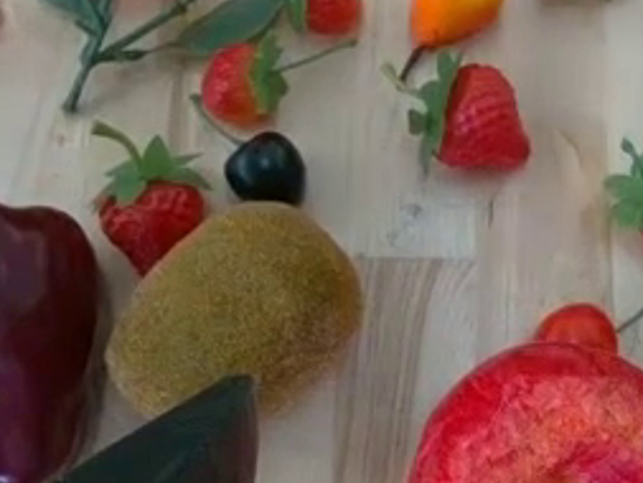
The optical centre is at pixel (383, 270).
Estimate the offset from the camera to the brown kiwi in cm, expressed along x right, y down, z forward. (-3.4, 0.8, 21.2)
